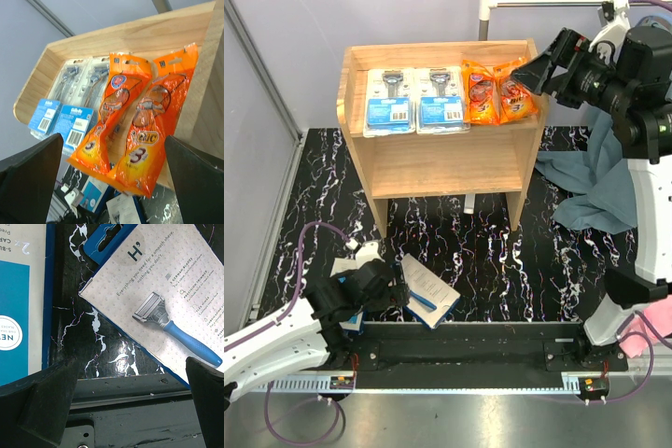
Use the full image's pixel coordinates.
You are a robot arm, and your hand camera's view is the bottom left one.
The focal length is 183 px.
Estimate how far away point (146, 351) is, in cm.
18.5
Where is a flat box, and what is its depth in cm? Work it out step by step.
Pixel: (177, 317)
Endpoints: (143, 347), (219, 260)
Apparent span = √((219 − 143)² + (347 − 260)²) = 116 px
Actual span ≈ 11.0 cm
Distance = focal length × actual span ÷ apparent span = 183 × 11.0 ÷ 116 = 17.4 cm
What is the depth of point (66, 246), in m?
0.17
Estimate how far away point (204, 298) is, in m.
0.18
